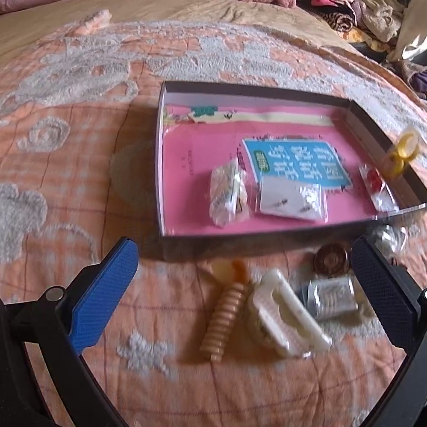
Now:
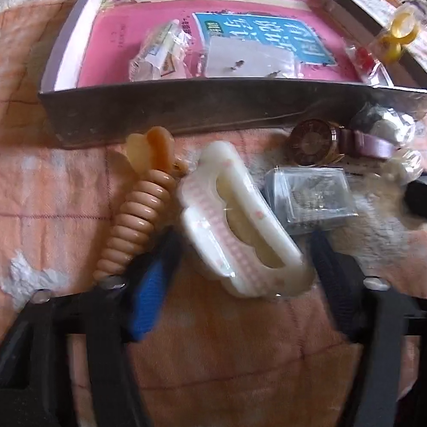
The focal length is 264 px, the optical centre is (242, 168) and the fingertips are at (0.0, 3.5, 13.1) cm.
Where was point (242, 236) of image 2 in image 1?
[288, 322]
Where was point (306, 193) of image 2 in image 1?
[327, 296]
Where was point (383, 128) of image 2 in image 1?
[381, 245]
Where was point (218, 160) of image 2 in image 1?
[274, 282]
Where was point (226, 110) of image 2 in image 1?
[277, 242]
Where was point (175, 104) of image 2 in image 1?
[246, 240]
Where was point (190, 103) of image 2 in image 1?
[255, 240]
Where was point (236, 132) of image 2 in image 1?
[282, 253]
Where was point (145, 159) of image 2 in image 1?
[230, 276]
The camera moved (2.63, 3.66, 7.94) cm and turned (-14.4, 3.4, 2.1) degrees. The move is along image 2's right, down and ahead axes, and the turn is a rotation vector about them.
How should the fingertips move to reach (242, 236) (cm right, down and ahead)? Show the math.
Match in image 1: (288, 322)
Lens distortion: too large to triangulate
Estimated depth ≈ 10.3 cm
Right of the camera = (x − centre x) × depth / focal length = (242 − 242) × 10.3 / 264 = 0.0 cm
Down from the camera = (y − centre y) × depth / focal length = (236 − 168) × 10.3 / 264 = 2.7 cm
Offset = (right, down, depth) − fingertips = (0.0, 2.7, 10.3) − (0.0, 3.5, 13.1) = (0.0, -0.8, -2.8) cm
Is that point where the fingertips would close? maybe
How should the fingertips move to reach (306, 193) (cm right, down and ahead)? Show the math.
Match in image 1: (327, 296)
Lens distortion: too large to triangulate
Estimated depth ≈ 12.6 cm
Right of the camera = (x − centre x) × depth / focal length = (306 − 242) × 12.6 / 264 = 3.1 cm
Down from the camera = (y − centre y) × depth / focal length = (193 − 168) × 12.6 / 264 = 1.2 cm
Offset = (right, down, depth) − fingertips = (3.1, 1.2, 12.6) − (0.0, 3.5, 13.1) = (3.1, -2.3, -0.5) cm
Is that point where the fingertips would close? no
